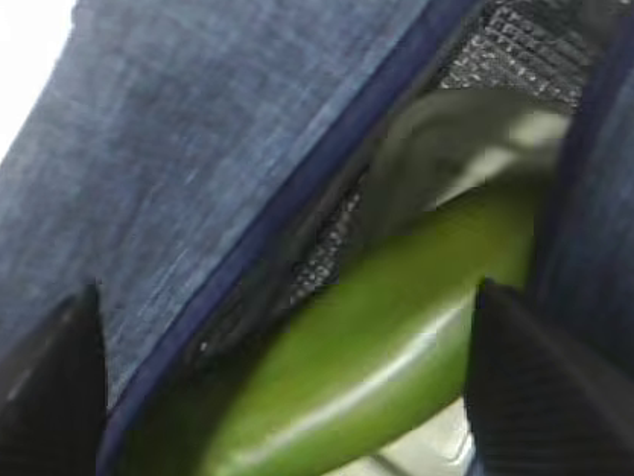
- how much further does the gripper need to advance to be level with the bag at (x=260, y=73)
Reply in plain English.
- The bag at (x=260, y=73) lies ahead of the gripper tips, along the gripper axis, by 0.8 inches.
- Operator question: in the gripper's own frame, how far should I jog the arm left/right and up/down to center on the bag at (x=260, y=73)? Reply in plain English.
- The sideways and vertical offset from the gripper's axis to the bag at (x=260, y=73) is 0.2 inches left and 1.5 inches up.
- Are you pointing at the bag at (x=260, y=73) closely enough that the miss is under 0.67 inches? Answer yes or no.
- No
